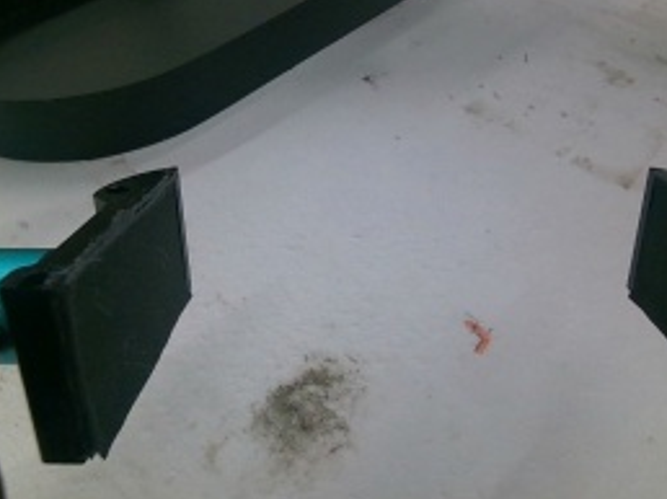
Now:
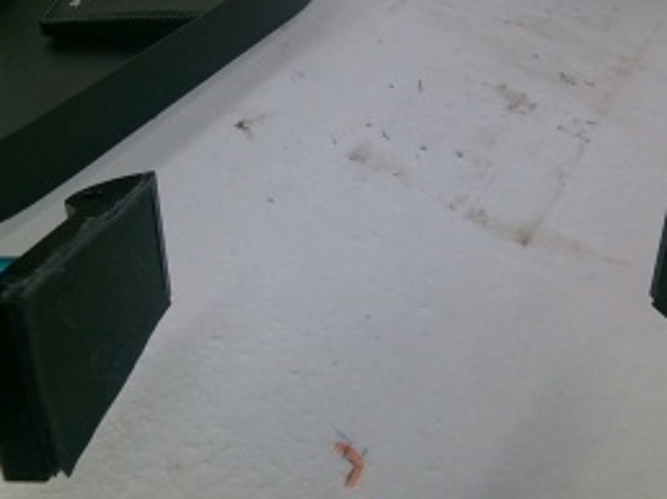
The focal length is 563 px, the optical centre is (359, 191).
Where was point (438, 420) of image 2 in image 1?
[554, 312]
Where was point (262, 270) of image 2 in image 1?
[393, 189]
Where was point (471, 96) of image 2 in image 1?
[573, 69]
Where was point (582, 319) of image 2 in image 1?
out of view
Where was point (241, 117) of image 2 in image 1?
[367, 73]
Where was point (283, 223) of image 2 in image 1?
[409, 156]
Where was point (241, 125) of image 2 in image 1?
[368, 79]
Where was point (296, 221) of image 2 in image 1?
[420, 155]
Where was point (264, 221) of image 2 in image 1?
[393, 153]
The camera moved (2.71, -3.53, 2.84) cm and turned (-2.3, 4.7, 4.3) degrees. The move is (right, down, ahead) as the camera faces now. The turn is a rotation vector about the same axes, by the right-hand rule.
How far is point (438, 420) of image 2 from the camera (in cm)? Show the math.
Same point in image 1: (554, 312)
Lens distortion: small
Corrected for the turn = (554, 312) rotated by (2.3, -4.7, -4.3) degrees = (510, 273)
Parallax in y = 273 − 420 = -147 px
Pixels from centre = 273 − 191 = 82 px
Depth = (focal length × move down − pixels from centre × move ahead) / parallax = (563 × (-3.53) − 82 × 2.84) / (-147) = (-1987.39 − 232.88) / (-147) = -2220.27 / (-147) = 15.1 cm
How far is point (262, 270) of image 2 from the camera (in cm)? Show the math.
Same point in image 1: (393, 189)
Lens distortion: small
Corrected for the turn = (393, 189) rotated by (2.3, -4.7, -4.3) degrees = (346, 166)
Parallax in y = 166 − 270 = -104 px
Pixels from centre = 166 − 191 = -25 px
Depth = (focal length × move down − pixels from centre × move ahead) / parallax = (563 × (-3.53) − (-25) × 2.84) / (-104) = (-1987.39 − (-71)) / (-104) = -1916.39 / (-104) = 18.4 cm
